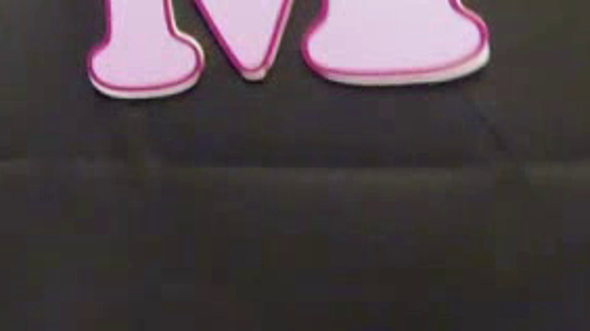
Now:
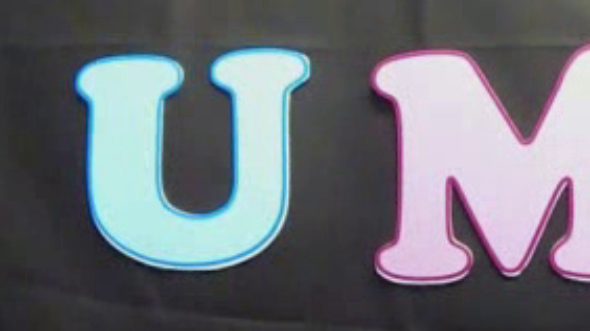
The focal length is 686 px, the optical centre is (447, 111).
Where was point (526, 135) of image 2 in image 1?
out of view
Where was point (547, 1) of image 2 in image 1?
out of view
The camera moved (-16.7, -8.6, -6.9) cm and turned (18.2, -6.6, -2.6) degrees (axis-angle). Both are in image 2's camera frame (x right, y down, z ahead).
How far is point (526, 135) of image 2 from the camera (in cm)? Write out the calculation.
Match in image 1: out of view, so can't triangulate
Depth by eye ≈ 68.0 cm
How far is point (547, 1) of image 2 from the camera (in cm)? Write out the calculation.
Match in image 1: out of view, so can't triangulate
Depth by eye ≈ 69.7 cm
